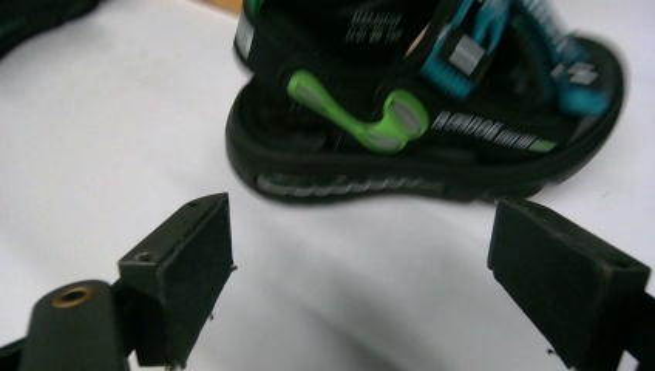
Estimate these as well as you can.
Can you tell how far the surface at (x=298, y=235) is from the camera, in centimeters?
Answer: 15.9
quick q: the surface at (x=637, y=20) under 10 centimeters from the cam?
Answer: nope
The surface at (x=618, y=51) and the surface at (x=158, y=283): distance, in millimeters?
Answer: 287
